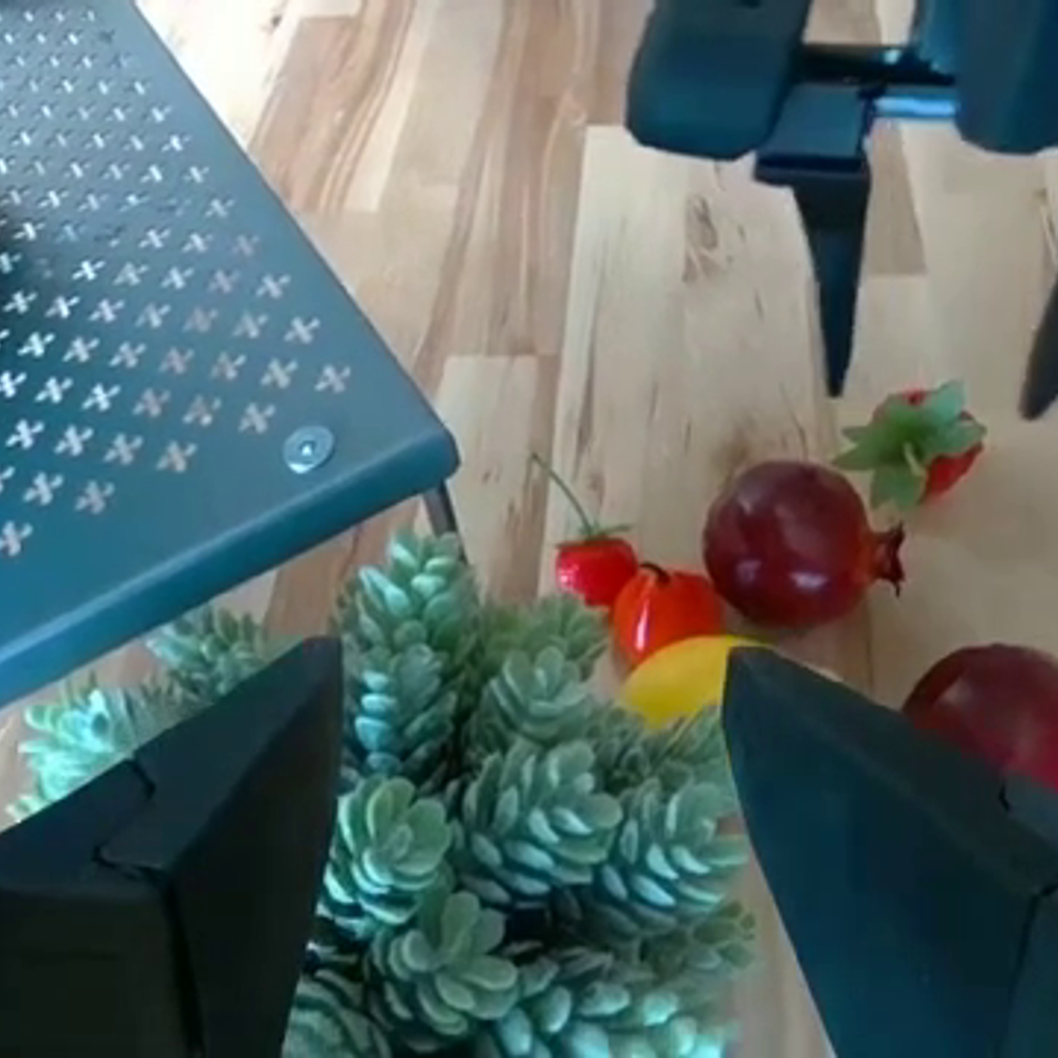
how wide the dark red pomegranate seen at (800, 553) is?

around 5.6 cm

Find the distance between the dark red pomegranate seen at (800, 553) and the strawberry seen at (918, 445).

around 6.6 cm

